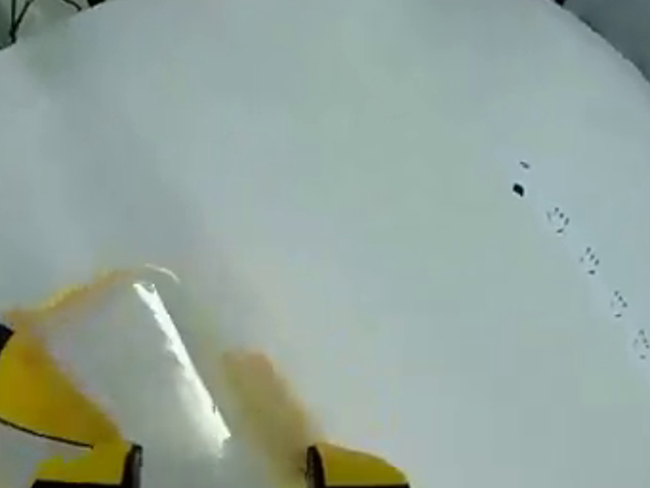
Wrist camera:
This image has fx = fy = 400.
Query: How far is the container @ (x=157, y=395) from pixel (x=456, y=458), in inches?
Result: Straight line: 7 in.
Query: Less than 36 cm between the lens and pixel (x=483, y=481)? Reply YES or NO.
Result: YES
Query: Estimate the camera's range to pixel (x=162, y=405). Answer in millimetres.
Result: Somewhere near 185 mm.
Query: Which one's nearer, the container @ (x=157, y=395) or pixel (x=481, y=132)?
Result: The container @ (x=157, y=395), by the look of it.
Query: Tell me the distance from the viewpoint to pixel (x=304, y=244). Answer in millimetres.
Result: 246 mm, roughly.
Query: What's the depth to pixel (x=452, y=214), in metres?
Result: It's roughly 0.27 m from the lens.
